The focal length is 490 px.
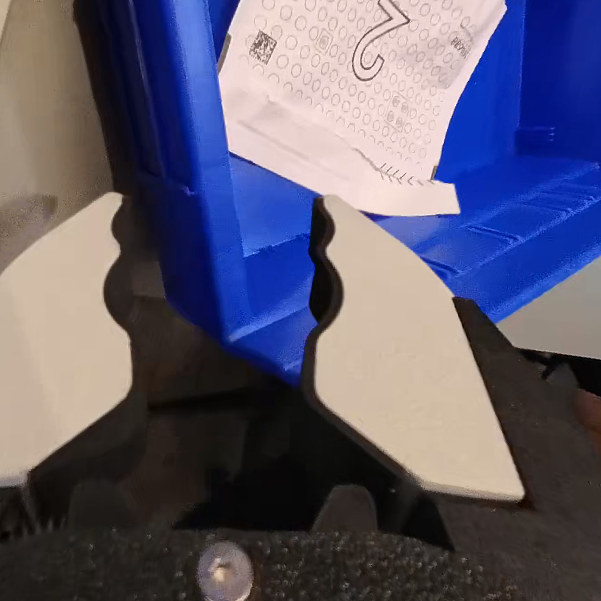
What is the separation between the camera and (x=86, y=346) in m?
0.078

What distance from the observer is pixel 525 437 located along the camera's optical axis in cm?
7.7

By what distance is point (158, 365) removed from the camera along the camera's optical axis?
45.96 inches

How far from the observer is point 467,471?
7.2 cm

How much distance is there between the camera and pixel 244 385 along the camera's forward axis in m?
1.336

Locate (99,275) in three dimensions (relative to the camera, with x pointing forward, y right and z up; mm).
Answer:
(91, -39, 5)

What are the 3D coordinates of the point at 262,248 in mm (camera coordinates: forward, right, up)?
(256, -21, 29)

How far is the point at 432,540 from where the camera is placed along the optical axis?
0.068 m

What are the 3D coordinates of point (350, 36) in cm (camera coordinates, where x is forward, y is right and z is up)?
(23.8, 2.5, 13.4)

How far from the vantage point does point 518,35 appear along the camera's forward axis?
334 millimetres

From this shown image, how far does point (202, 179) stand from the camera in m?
0.164

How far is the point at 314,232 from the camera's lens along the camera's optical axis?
125 millimetres
